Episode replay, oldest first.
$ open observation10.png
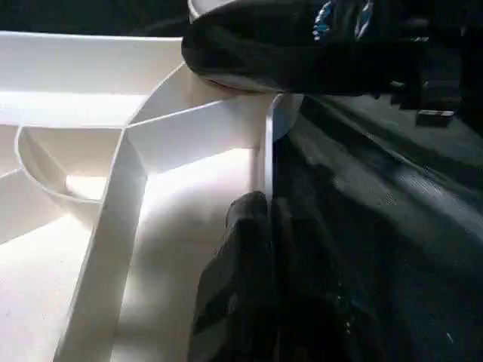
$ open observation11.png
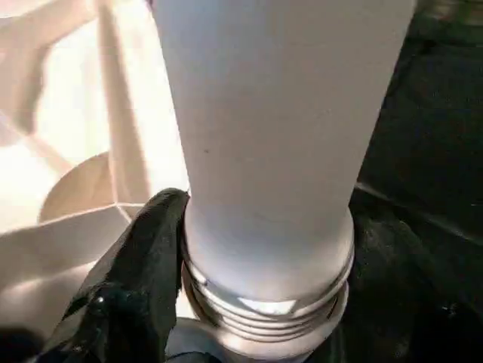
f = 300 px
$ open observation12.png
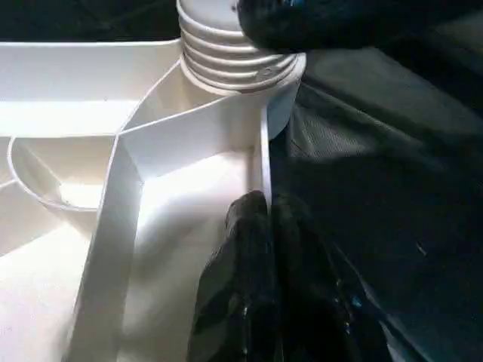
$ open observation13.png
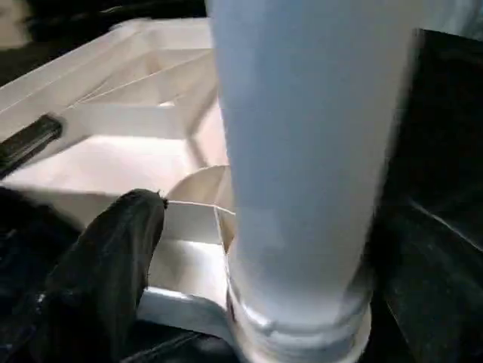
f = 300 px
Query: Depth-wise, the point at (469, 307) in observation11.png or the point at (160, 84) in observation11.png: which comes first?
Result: The point at (469, 307) in observation11.png.
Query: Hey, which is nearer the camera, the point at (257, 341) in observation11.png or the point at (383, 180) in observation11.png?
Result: The point at (257, 341) in observation11.png.
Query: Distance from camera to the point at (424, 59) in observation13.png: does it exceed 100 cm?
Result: No.
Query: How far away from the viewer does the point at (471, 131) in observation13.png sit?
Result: 26.2 cm.
